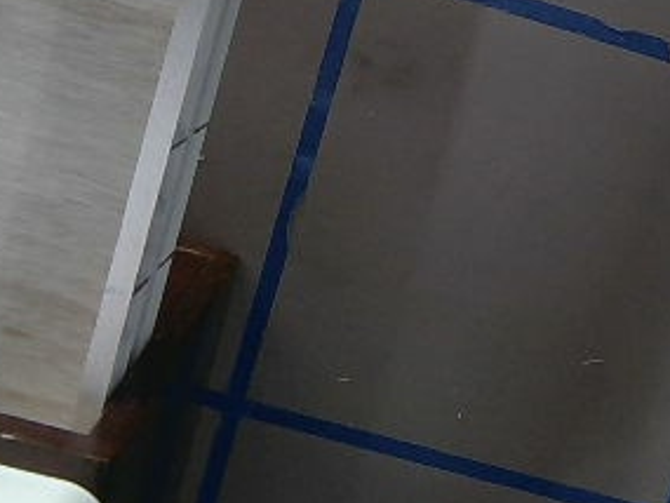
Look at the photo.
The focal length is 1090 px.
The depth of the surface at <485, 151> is 520mm.
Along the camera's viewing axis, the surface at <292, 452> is 582mm out.
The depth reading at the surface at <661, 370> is 544mm.
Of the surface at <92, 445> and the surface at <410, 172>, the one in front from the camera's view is the surface at <92, 445>.
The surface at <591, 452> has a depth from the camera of 562mm.
